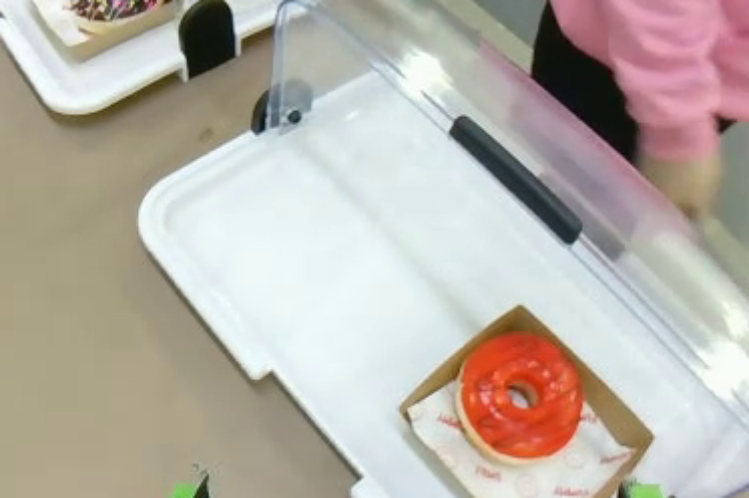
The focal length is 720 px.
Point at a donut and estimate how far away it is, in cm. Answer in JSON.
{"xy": [517, 382], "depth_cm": 50.2}
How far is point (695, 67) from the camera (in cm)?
56.2
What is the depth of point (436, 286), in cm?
56.1
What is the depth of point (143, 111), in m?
0.606
